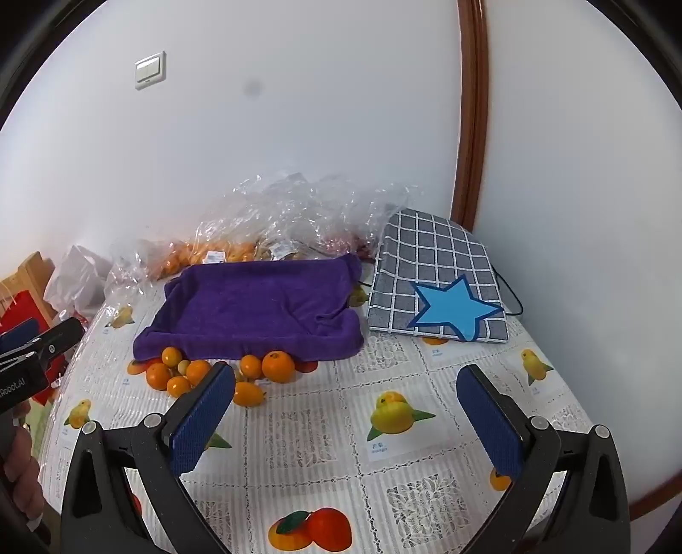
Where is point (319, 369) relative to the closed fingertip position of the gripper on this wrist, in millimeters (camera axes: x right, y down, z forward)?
(-38, 72, 218)

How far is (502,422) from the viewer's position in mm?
67

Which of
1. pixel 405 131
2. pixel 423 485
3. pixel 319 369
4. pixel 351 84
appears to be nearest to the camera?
pixel 423 485

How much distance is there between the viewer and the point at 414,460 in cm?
23.8

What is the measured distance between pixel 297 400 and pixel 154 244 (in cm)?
49.3

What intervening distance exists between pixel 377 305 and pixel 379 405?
0.17 m

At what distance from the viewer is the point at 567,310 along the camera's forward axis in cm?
38.7

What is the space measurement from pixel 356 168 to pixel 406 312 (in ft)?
1.28

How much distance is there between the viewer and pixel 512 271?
0.55 m

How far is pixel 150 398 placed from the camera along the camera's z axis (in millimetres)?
278

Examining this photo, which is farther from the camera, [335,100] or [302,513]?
[335,100]

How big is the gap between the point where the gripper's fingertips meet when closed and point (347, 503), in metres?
0.19

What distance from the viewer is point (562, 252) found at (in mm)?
386

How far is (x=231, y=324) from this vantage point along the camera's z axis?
15.91 inches

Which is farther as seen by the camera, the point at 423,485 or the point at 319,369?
the point at 319,369

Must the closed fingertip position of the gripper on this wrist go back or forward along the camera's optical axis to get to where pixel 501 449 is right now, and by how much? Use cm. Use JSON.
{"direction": "back", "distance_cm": 6.6}

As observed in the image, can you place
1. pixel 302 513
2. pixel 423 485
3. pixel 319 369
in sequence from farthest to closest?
1. pixel 319 369
2. pixel 423 485
3. pixel 302 513

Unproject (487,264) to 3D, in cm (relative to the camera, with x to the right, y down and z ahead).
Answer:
(29.0, -5.3, 48.1)

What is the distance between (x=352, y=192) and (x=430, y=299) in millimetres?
243

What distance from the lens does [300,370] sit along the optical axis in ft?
1.14

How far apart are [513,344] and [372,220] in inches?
13.44

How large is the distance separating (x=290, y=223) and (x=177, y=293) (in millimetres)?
283

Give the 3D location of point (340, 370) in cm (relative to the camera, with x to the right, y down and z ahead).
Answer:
(-0.7, 10.9, 34.8)

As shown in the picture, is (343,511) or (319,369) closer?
(343,511)

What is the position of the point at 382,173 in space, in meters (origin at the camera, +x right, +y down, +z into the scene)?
(0.091, -0.295, 0.613)

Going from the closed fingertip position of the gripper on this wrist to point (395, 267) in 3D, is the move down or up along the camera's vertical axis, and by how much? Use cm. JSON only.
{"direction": "up", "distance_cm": 7.9}

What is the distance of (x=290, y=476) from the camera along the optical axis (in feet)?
0.73
